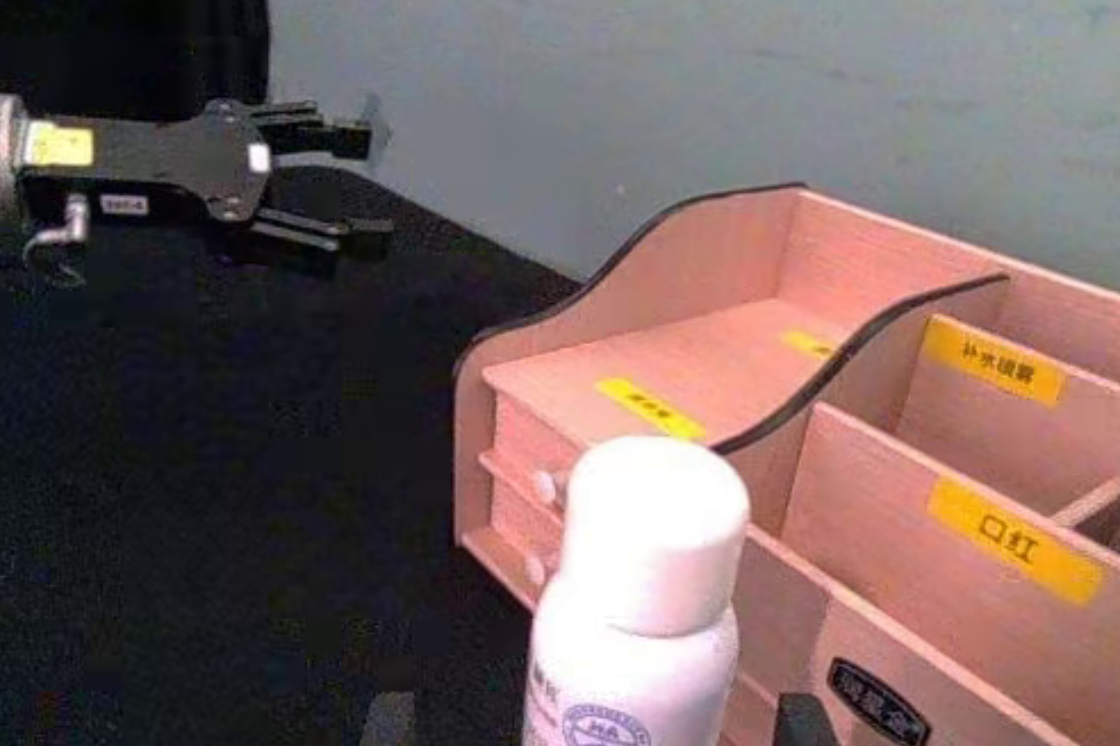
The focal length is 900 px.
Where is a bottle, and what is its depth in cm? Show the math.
Position in the image: (629, 665)
Edge pixels: (529, 668), (729, 686)
Span in pixels = √((729 - 529)² + (686 - 668)²) = 201 px
Actual span ≈ 4.1 cm
Distance from the camera = focal length · actual span / span in pixels = 900 · 4.1 / 201 = 18.4 cm
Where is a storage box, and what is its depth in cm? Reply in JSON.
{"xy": [925, 506], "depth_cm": 26.9}
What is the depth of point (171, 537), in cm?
37.7
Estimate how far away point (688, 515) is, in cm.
16.0
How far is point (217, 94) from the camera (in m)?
0.944
